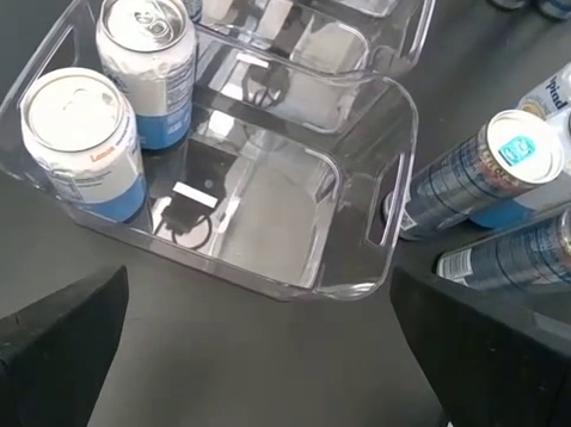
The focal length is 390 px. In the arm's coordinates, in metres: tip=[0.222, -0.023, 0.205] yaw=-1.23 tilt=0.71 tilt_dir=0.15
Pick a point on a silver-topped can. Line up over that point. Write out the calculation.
Silver-topped can: at (508, 160)
Spot straight below the gripper: (202, 330)
Error right in the image ≈ 0.174 m
Error up in the image ≈ 0.094 m
Image right, in the arm's axes = (cos(yaw), sin(yaw)) = (cos(-1.23), sin(-1.23)) = (0.334, -0.942)
Image up, in the arm's axes = (-sin(yaw), cos(yaw)) = (0.942, 0.334)
Move = error right × image right + error up × image up = 0.174 × (0.334, -0.942) + 0.094 × (0.942, 0.334) = (0.147, -0.133) m
Goal = tip + move = (0.222, -0.023) + (0.147, -0.133) = (0.369, -0.156) m
Length of the move = √(0.147² + (-0.133)²) = 0.198 m
Lined up before moving (within 0.02 m)? 0.198 ≥ 0.02, so no
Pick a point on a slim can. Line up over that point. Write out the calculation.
Slim can: at (551, 255)
Spot straight below the gripper: (202, 330)
Error right in the image ≈ 0.205 m
Error up in the image ≈ 0.039 m
Image right, in the arm's axes = (cos(yaw), sin(yaw)) = (cos(-1.23), sin(-1.23)) = (0.334, -0.942)
Image up, in the arm's axes = (-sin(yaw), cos(yaw)) = (0.942, 0.334)
Move = error right × image right + error up × image up = 0.205 × (0.334, -0.942) + 0.039 × (0.942, 0.334) = (0.105, -0.180) m
Goal = tip + move = (0.222, -0.023) + (0.105, -0.180) = (0.327, -0.203) m
Length of the move = √(0.105² + (-0.180)²) = 0.208 m
Lined up before moving (within 0.02 m)? 0.208 ≥ 0.02, so no
